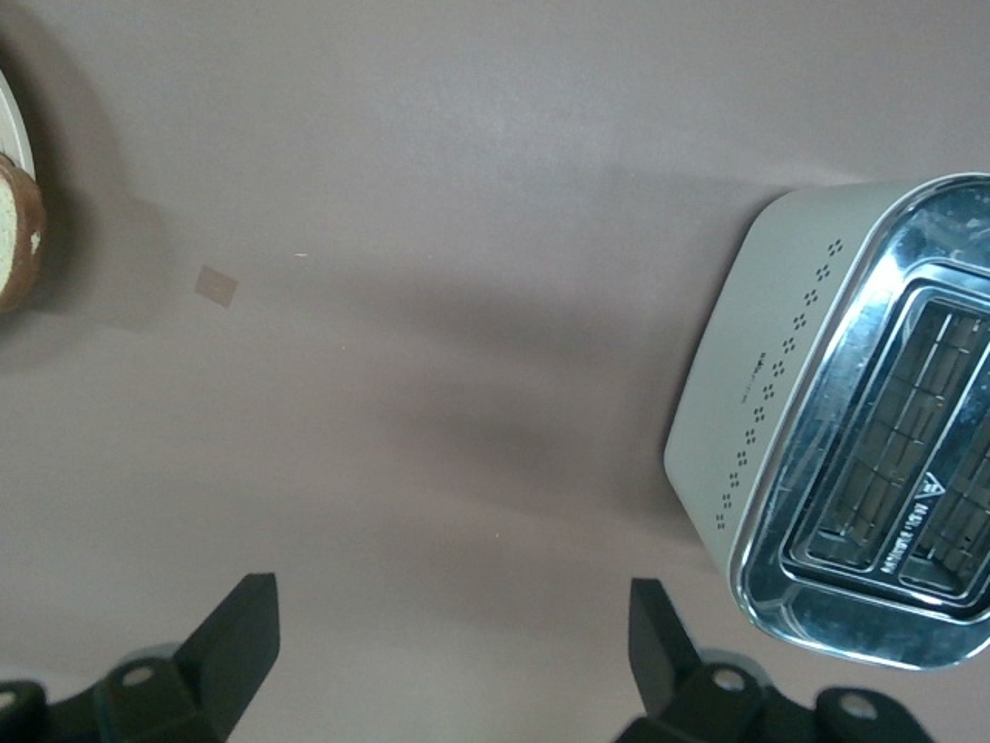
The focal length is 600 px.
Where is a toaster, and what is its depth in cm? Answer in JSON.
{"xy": [826, 455], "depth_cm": 29.0}
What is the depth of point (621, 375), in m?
0.47
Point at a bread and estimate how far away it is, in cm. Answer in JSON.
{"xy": [22, 212], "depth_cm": 39.3}
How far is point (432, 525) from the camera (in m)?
0.51
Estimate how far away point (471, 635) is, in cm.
53.9
